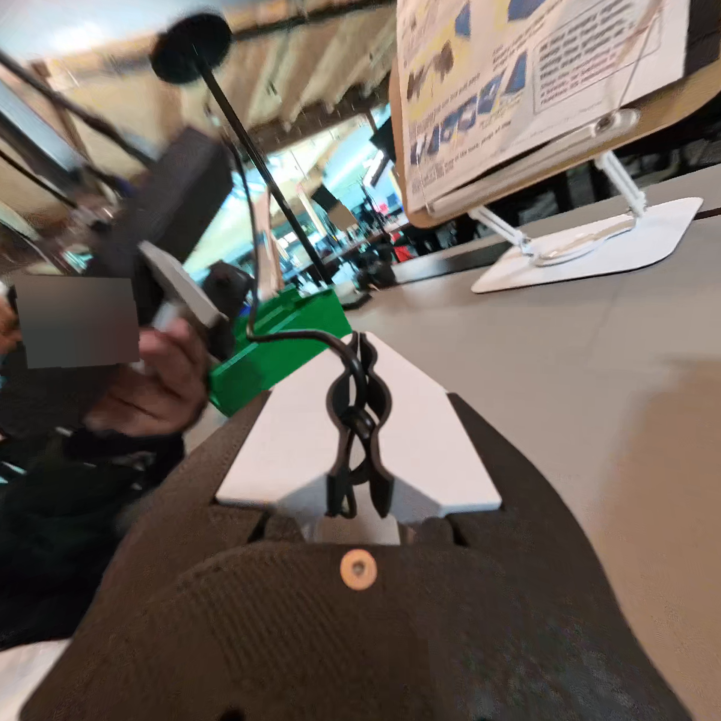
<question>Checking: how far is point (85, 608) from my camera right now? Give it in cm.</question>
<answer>around 30.7 cm</answer>
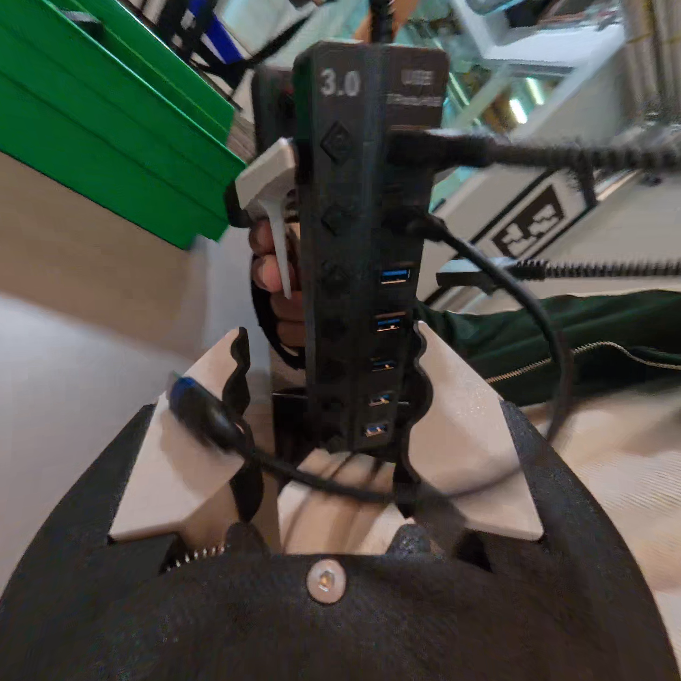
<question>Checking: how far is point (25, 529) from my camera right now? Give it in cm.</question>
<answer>around 11.3 cm</answer>
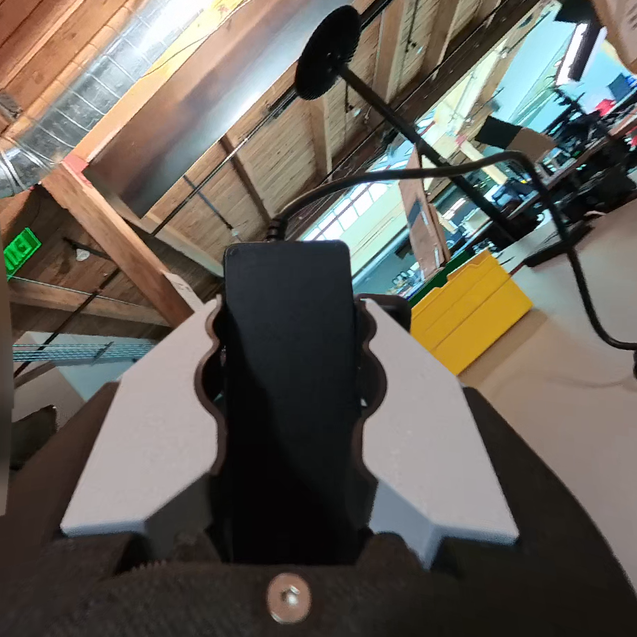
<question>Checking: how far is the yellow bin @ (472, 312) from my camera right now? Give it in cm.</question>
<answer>around 54.8 cm</answer>
